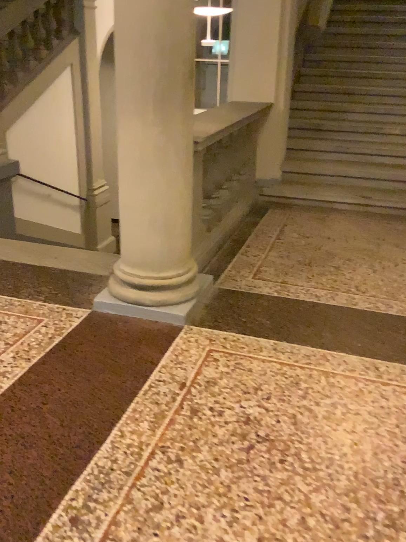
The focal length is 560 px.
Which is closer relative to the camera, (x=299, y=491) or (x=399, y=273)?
(x=299, y=491)

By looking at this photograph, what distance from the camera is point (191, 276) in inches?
117

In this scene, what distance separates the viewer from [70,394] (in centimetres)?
232

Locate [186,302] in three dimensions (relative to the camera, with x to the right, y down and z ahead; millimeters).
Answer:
(-87, 164, 2939)

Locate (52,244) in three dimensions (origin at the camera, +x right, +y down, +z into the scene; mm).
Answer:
(-1037, -183, 3826)

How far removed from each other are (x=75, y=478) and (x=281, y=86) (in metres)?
3.87

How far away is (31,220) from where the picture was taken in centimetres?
377

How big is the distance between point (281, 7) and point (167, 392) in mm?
3587

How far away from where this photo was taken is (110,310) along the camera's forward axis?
2.98m

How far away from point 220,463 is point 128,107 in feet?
5.31

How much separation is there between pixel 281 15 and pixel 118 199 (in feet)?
9.04

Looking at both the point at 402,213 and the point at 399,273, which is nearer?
the point at 399,273

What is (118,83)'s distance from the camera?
258 cm

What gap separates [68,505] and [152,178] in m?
1.52

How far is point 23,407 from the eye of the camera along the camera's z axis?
2.23 meters

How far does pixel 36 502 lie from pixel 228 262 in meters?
2.14

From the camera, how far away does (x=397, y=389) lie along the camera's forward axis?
2410 millimetres

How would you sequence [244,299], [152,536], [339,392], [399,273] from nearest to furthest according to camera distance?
[152,536], [339,392], [244,299], [399,273]

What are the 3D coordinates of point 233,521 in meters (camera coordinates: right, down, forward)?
(0.09, 0.76, 1.75)

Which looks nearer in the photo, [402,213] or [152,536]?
[152,536]

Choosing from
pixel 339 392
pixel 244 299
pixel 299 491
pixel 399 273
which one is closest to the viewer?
pixel 299 491

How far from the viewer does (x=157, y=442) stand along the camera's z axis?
81.5 inches

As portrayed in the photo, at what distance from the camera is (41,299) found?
310cm
